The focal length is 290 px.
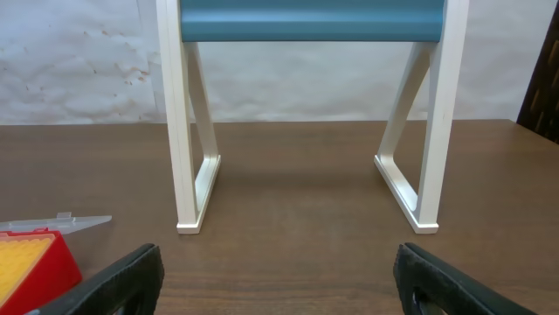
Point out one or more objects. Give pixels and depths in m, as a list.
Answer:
- tip box (31, 263): 0.231 m

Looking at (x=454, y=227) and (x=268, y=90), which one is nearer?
(x=454, y=227)

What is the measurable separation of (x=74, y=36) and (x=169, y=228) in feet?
1.481

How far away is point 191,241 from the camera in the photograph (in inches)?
12.93

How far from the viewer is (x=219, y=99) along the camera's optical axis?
1.980ft

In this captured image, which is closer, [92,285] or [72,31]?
[92,285]

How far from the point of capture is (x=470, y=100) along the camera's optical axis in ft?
2.068

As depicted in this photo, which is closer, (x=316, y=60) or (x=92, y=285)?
(x=92, y=285)

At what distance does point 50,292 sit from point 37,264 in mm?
31

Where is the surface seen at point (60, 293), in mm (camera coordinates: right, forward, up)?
(-196, 256, -121)

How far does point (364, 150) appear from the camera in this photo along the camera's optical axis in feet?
1.689

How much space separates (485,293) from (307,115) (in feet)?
1.895

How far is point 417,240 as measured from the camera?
1.080 ft

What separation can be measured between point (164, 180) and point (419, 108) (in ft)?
1.805

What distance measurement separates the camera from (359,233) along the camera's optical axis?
339 millimetres

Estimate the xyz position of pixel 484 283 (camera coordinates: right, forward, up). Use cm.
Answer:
(20.4, 28.0, -12.3)

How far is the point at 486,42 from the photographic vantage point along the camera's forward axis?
1.884 feet

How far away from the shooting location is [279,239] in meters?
0.331
